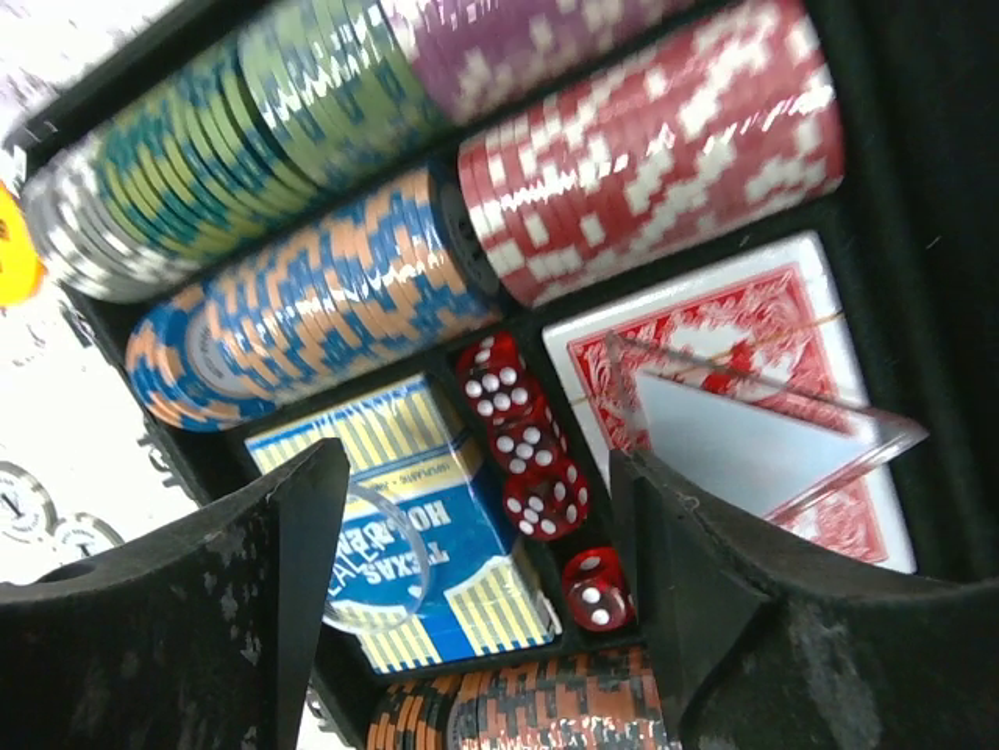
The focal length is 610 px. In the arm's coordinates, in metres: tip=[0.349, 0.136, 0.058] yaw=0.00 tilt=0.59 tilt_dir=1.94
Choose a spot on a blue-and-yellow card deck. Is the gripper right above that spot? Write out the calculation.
Blue-and-yellow card deck: pixel (411, 449)
Spot straight below the gripper: (494, 437)
Offset right in the image ≈ -0.024 m
Offset up in the image ≈ -0.006 m
Image right, in the arm's axes = (cos(yaw), sin(yaw)) = (cos(0.00), sin(0.00)) = (1.000, 0.000)
Image up, in the arm's axes = (-sin(yaw), cos(yaw)) = (0.000, 1.000)
Move = offset right · image right + offset up · image up = -0.024 · (1.000, 0.000) + (-0.006) · (0.000, 1.000) = (-0.024, -0.006) m
New position = tip + move = (0.349, 0.136) + (-0.024, -0.006) = (0.325, 0.130) m
Distance to move = √((-0.024)² + (-0.006)²) = 0.025 m
Lined up (within 0.02 m)? 0.025 ≥ 0.02, so no
